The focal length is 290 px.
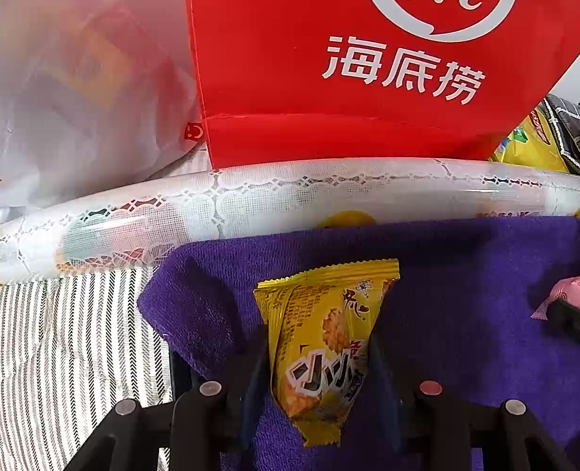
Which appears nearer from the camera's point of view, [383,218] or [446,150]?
[383,218]

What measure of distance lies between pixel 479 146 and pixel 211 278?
0.203m

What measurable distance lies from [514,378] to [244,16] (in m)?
0.256

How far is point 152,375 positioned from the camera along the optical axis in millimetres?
131

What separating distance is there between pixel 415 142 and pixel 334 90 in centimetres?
6.9

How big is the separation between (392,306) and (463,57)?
0.148 m

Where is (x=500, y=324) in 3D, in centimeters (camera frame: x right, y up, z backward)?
(13.9, -5.7, -14.9)

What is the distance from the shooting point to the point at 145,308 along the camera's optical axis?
0.112 m

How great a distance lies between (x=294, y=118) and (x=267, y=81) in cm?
3.0

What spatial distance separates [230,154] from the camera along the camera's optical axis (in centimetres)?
17.9

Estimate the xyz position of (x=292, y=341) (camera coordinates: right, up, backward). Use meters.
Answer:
(0.001, -0.035, -0.094)

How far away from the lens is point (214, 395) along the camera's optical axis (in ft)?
0.230

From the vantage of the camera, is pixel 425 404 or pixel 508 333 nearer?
pixel 425 404

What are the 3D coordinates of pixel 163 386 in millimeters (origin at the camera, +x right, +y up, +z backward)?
(-69, -77, -129)

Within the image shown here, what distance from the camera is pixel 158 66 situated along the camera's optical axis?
0.152 m

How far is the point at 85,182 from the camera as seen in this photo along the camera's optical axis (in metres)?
0.133

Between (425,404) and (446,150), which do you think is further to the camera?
(446,150)

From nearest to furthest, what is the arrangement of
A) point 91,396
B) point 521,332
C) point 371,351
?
point 371,351 → point 91,396 → point 521,332

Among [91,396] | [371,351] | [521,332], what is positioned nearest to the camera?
[371,351]

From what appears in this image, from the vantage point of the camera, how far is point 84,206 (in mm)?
121

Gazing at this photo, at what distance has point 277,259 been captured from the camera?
0.446ft

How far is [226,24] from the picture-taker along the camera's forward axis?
0.105 m

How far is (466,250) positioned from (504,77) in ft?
0.381
